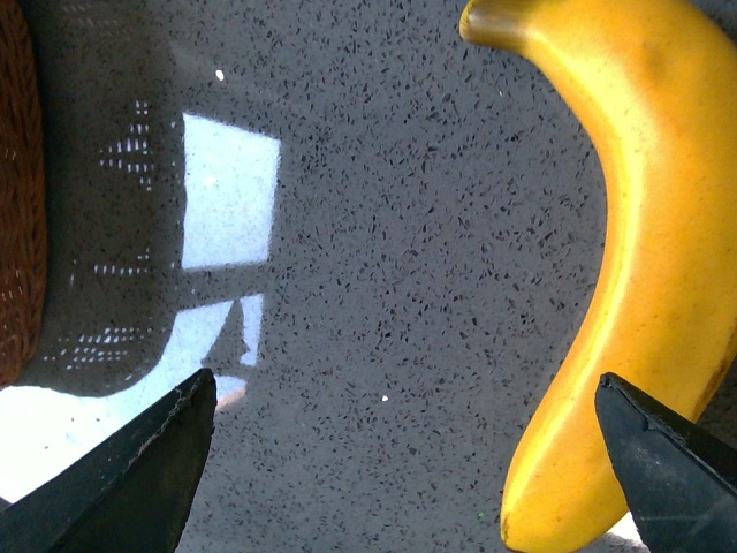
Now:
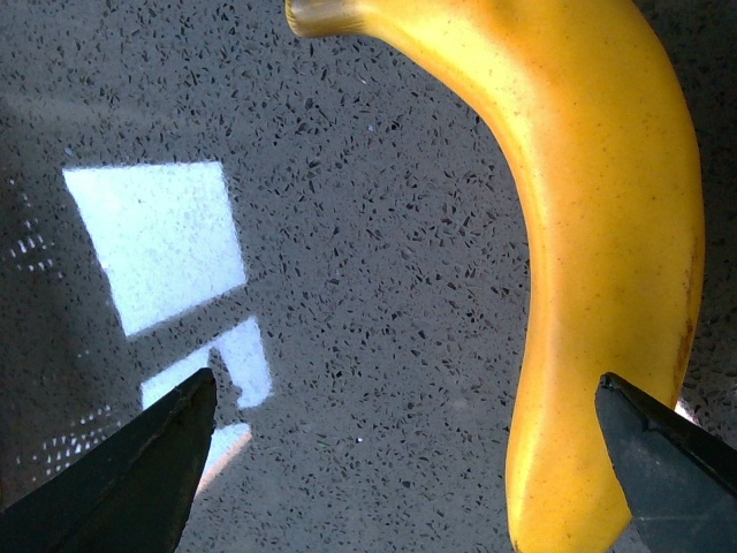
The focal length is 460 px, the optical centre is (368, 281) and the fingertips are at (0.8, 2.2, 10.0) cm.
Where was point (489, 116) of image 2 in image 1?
[608, 148]
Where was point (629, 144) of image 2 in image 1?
[723, 200]
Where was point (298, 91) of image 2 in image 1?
[441, 85]
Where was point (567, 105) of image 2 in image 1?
[682, 155]
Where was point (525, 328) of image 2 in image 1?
[569, 341]
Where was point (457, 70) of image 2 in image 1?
[596, 104]
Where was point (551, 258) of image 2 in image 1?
[624, 276]
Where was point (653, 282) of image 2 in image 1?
[705, 319]
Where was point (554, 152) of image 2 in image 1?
[657, 190]
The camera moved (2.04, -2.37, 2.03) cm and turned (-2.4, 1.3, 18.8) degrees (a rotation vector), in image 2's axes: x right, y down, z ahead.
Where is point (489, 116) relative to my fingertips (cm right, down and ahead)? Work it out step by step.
Same point in image 1: (608, 148)
Lens distortion: small
Corrected for the turn = (608, 148) rotated by (2.4, -1.3, -18.8) degrees = (540, 59)
Shift in y = 59 − 116 = -57 px
Pixels from centre = 59 − 281 = -222 px
Depth = (focal length × move down − pixels from centre × move ahead) ÷ shift = (460 × (-2.37) − (-222) × 2.03) ÷ (-57) = (-1090.2 − (-450.66)) ÷ (-57) = -639.54 ÷ (-57) = 11.2 cm
Right of the camera = (x − centre x) × depth ÷ focal length = (489 − 368) × 11.2 ÷ 460 = 2.9 cm
Down from the camera = (y − centre y) × depth ÷ focal length = (116 − 281) × 11.2 ÷ 460 = -4.0 cm
From the fingertips = (right, down, depth) − fingertips = (2.9, -4.0, 11.2) − (0.8, 2.2, 10.0) = (2.1, -6.2, 1.2) cm
Would closing now pinch that exact spot? no
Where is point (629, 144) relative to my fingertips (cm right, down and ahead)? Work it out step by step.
Same point in image 1: (723, 200)
Lens distortion: small
Corrected for the turn = (723, 200) rotated by (2.4, -1.3, -18.8) degrees = (664, 73)
Shift in y = 73 − 144 = -71 px
Pixels from centre = 73 − 281 = -208 px
Depth = (focal length × move down − pixels from centre × move ahead) ÷ shift = (460 × (-2.37) − (-208) × 2.03) ÷ (-71) = (-1090.2 − (-422.24)) ÷ (-71) = -667.96 ÷ (-71) = 9.4 cm
Right of the camera = (x − centre x) × depth ÷ focal length = (629 − 368) × 9.4 ÷ 460 = 5.3 cm
Down from the camera = (y − centre y) × depth ÷ focal length = (144 − 281) × 9.4 ÷ 460 = -2.8 cm
From the fingertips = (right, down, depth) − fingertips = (5.3, -2.8, 9.4) − (0.8, 2.2, 10.0) = (4.5, -5.0, -0.6) cm
Would closing now pinch that exact spot? no
